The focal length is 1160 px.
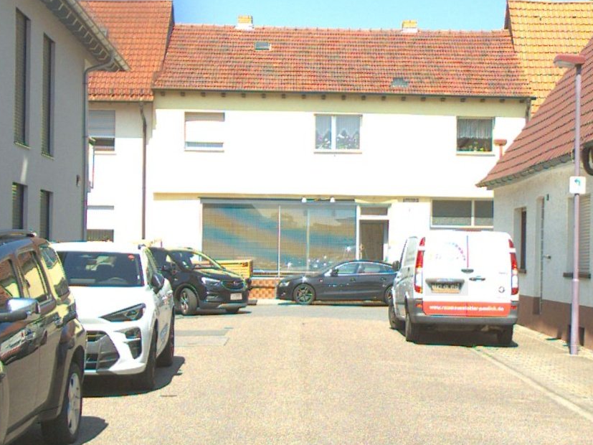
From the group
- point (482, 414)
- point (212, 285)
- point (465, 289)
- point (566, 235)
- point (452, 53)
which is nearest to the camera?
point (482, 414)

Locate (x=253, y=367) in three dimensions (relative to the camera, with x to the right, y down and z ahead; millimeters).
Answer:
(-568, 1836, 15335)

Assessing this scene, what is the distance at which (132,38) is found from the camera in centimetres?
4093

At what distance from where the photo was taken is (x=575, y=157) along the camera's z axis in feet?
61.0

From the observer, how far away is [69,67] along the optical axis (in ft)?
81.4

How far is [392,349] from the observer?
60.6 ft

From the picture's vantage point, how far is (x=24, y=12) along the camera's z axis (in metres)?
20.5

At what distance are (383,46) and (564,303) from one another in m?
21.9

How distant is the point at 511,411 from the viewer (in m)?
11.5

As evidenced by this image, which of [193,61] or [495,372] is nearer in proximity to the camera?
[495,372]

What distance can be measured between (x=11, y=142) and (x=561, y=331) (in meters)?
10.3

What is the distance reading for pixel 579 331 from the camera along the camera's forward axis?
20010 millimetres

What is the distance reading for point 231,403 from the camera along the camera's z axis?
1179 centimetres

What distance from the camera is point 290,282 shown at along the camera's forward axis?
35.5m

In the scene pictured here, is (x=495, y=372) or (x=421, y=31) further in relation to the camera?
(x=421, y=31)

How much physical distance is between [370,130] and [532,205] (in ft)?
47.8

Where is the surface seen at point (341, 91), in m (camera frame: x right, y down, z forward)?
(1.49, -4.12, 38.28)

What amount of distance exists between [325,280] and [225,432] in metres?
25.7

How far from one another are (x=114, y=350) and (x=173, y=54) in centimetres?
2931

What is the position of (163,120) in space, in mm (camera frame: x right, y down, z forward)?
(-4368, -3165, 38299)

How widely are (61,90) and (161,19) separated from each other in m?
18.4

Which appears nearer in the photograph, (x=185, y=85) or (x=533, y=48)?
(x=185, y=85)

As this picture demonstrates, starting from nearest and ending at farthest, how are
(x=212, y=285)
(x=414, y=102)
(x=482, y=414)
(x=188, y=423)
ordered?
(x=188, y=423), (x=482, y=414), (x=212, y=285), (x=414, y=102)
